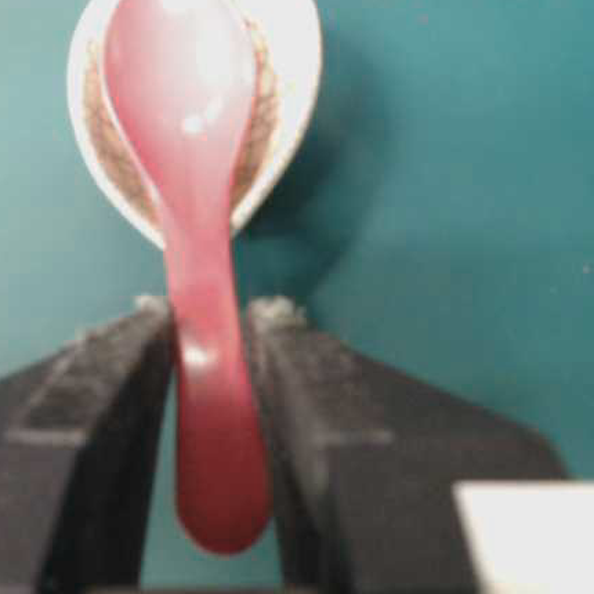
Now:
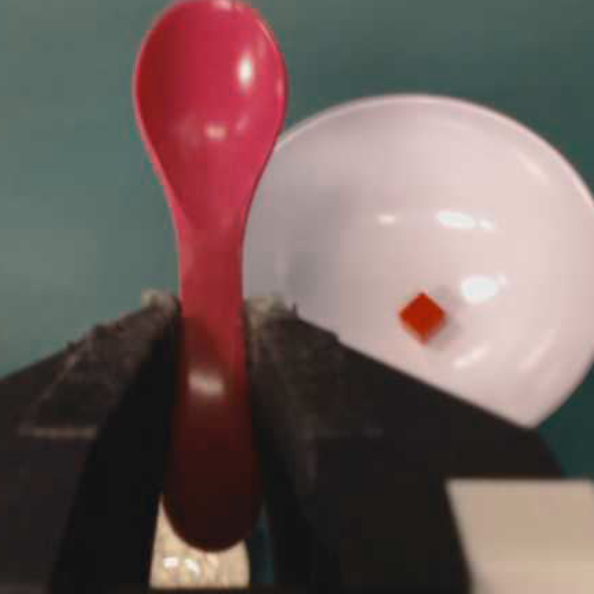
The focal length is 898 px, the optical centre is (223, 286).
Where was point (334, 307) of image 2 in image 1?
out of view
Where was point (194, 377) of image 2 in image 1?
moved
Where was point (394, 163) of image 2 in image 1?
out of view
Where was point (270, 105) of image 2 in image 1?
moved
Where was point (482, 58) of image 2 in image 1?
out of view
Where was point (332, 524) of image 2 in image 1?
on the gripper
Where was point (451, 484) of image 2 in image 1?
on the gripper
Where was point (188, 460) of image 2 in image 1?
moved
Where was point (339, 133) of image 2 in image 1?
out of view
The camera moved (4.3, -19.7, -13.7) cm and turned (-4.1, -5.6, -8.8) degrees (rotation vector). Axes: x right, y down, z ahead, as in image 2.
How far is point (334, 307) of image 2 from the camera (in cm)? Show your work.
Same point in image 1: out of view, so can't triangulate
Depth by eye ~ 40.1 cm
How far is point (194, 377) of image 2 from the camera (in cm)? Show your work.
Same point in image 1: it moved, so can't triangulate
Depth by eye ~ 14.0 cm
